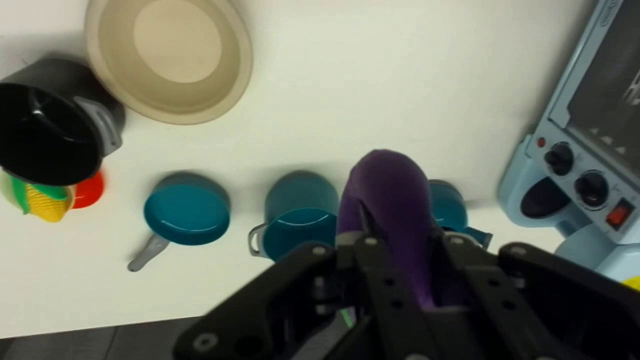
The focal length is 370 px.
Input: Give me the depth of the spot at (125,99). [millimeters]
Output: Looks like 380 millimeters.
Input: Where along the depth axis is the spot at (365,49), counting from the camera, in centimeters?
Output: Depth: 41.4 centimeters.
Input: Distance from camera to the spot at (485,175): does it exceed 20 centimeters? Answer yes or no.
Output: yes
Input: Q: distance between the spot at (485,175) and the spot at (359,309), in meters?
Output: Somewhere around 0.495 meters.
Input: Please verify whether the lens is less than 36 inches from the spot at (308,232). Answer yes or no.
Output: yes
